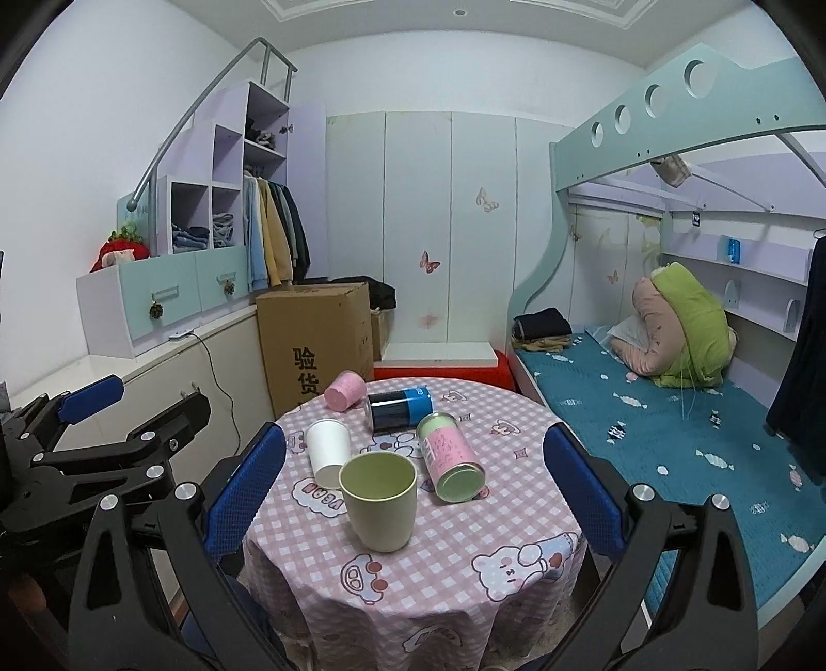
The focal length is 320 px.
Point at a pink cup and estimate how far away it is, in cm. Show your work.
Position in the image: (348, 387)
Edges: (329, 407), (360, 377)
Size in pixels = sqrt((360 - 329)**2 + (407 - 377)**2) = 43 px
Real size ~ 8.9 cm
Distance from the camera = focal length * real size / size in pixels = 320 * 8.9 / 43 = 66.2 cm
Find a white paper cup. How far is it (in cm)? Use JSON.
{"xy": [328, 436], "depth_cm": 43.0}
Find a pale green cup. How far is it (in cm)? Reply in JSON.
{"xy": [377, 483], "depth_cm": 33.5}
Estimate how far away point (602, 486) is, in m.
0.072
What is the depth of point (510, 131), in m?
1.601
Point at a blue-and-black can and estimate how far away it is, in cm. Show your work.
Position in the image: (391, 411)
Edges: (365, 415), (432, 405)
Size in pixels = sqrt((432 - 365)**2 + (415 - 405)**2) = 68 px
Real size ~ 11.8 cm
Distance from the camera = focal length * real size / size in pixels = 320 * 11.8 / 68 = 55.5 cm
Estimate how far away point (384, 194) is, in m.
1.773
